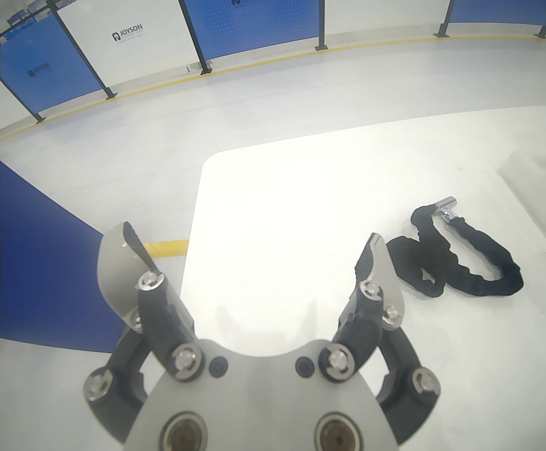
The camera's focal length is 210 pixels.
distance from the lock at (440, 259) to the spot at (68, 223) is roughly 96.6cm
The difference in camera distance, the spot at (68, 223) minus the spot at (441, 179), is 28.8cm.
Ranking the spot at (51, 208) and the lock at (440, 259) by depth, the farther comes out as the spot at (51, 208).
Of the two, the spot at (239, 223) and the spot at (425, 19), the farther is the spot at (425, 19).
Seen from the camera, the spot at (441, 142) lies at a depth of 40.6cm.
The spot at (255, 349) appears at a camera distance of 26.2cm.
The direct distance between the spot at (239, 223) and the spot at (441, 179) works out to 38.1cm.
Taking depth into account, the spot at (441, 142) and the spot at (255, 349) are 52.9cm apart.
